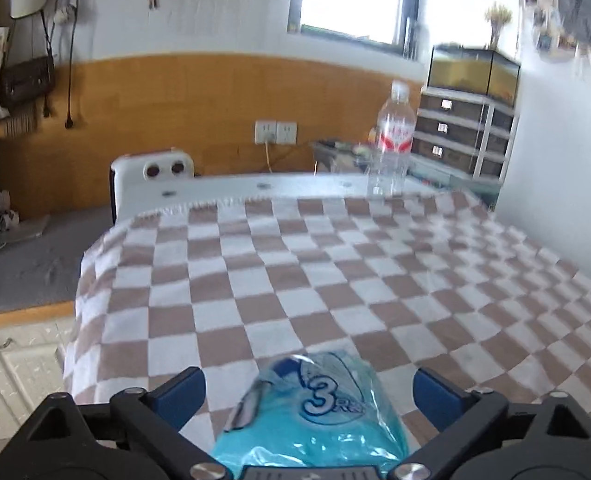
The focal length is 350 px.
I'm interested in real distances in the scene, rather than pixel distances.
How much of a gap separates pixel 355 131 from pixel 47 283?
1.256 m

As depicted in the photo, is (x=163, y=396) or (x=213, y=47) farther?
(x=213, y=47)

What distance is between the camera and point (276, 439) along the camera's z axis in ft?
0.341

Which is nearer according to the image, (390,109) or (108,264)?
(108,264)

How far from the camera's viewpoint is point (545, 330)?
11.08 inches

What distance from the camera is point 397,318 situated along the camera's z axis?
0.286m

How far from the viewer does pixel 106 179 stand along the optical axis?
110.1cm

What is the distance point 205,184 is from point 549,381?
0.615 metres

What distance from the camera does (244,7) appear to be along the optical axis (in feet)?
3.481

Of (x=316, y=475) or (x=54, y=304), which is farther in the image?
(x=54, y=304)

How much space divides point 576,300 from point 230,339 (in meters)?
0.437

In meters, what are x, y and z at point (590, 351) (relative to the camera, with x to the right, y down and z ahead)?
(0.309, 0.102, 0.248)

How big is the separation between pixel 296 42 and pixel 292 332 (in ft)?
4.130

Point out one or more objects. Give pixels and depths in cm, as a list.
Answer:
- crinkled blue plastic packet (315,421): 10.8 cm
- brown-and-white checked cloth (311,287): 32.3 cm

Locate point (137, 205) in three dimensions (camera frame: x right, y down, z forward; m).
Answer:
(-0.255, -0.063, 0.521)

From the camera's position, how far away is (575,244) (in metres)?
0.849

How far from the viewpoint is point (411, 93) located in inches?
57.66

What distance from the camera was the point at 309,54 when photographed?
48.37 inches
